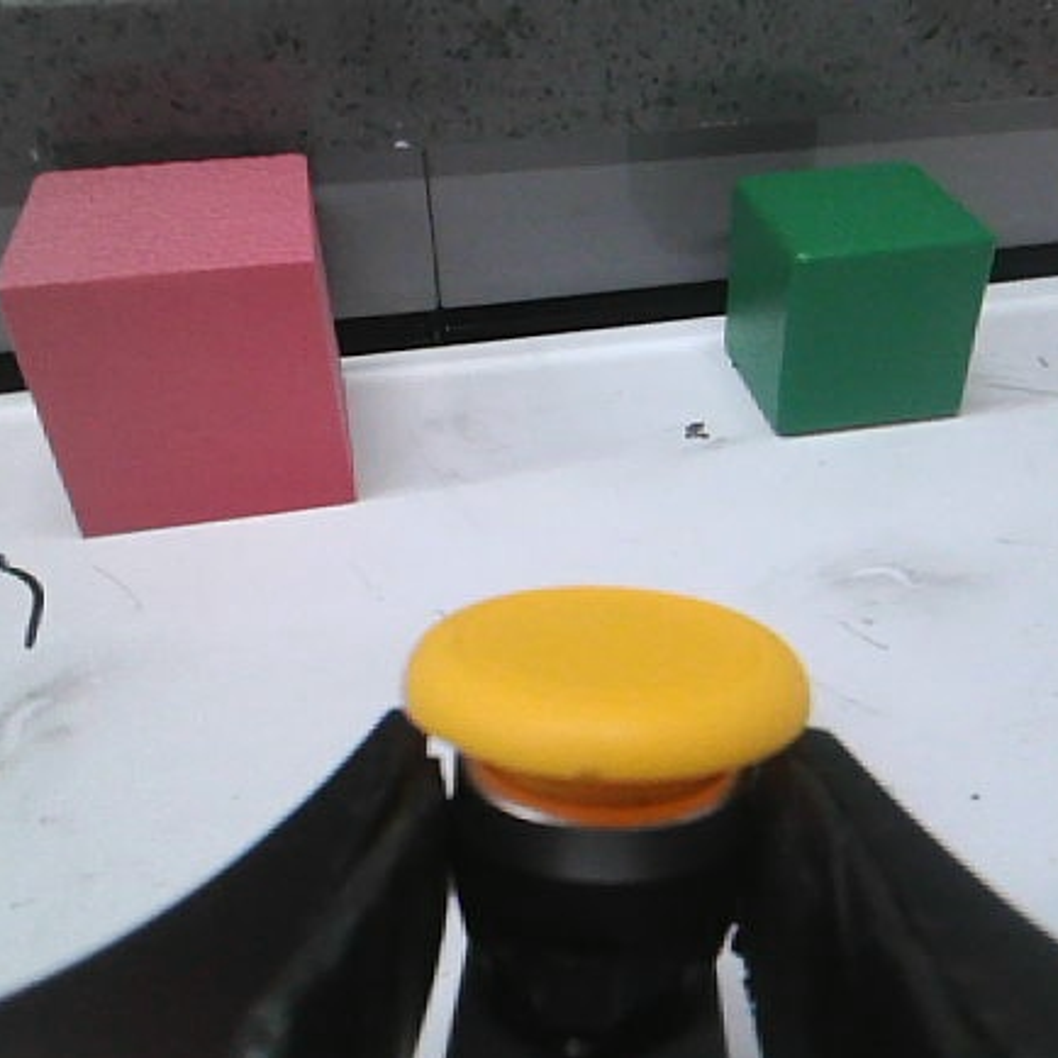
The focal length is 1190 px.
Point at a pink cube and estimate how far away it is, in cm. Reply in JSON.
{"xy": [162, 291], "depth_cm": 23.2}
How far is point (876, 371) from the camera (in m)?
0.29
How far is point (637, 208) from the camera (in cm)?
32.3
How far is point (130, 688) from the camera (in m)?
0.23
